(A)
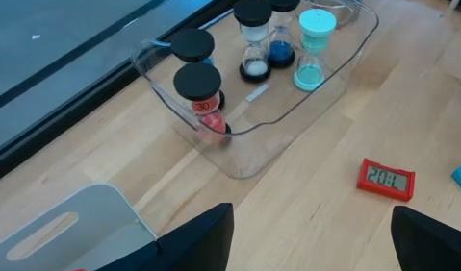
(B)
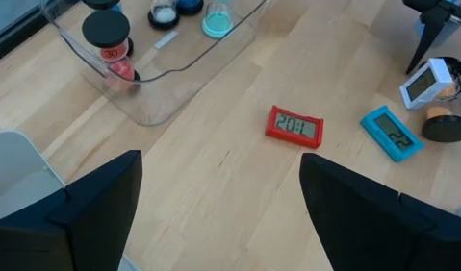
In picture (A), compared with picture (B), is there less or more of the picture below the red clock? less
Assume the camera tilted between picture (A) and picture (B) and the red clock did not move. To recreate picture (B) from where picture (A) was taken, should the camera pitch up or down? down
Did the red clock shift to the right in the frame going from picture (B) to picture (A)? yes
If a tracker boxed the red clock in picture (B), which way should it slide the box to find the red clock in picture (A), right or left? right
